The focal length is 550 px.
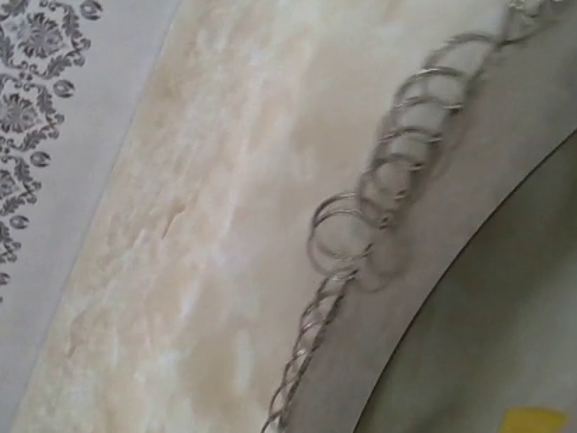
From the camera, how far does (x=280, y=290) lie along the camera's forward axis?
21.4 centimetres

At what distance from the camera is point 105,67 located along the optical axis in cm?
39.5

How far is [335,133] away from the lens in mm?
208

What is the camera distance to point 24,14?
1.157 ft

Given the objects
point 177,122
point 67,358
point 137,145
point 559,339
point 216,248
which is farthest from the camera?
point 67,358

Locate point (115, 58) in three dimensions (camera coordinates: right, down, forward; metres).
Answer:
(-0.127, -0.116, 0.394)

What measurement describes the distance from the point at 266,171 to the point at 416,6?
87 mm

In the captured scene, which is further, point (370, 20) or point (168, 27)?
point (168, 27)

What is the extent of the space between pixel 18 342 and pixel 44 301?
0.176 ft

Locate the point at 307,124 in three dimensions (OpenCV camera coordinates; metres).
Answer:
(0.007, -0.037, 0.222)

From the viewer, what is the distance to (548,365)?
0.133 meters

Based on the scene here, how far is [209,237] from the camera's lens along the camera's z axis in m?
0.265

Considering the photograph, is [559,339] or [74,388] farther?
[74,388]

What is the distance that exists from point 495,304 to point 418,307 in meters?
0.023

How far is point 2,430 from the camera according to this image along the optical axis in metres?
0.540

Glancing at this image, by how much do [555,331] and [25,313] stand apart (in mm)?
461

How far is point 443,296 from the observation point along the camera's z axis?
158mm

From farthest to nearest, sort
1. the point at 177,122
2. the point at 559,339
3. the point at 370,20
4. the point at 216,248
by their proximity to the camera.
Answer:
1. the point at 177,122
2. the point at 216,248
3. the point at 370,20
4. the point at 559,339

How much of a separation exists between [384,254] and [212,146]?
13.6cm

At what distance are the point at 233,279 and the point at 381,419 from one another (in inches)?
3.83

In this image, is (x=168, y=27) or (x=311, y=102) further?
(x=168, y=27)

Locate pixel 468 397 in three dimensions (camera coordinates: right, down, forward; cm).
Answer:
(4.6, 4.6, 14.6)

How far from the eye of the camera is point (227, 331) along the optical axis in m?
0.237
